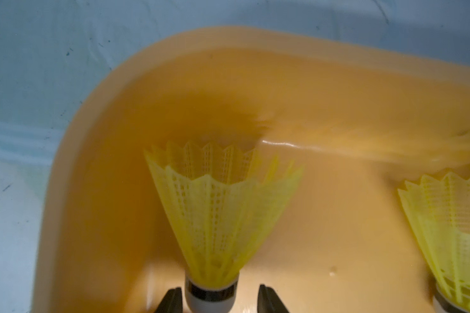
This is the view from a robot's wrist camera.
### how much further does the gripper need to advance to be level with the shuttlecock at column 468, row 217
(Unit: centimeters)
Looks like 2.7 cm.

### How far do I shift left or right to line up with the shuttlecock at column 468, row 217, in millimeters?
About 131 mm right, I think.

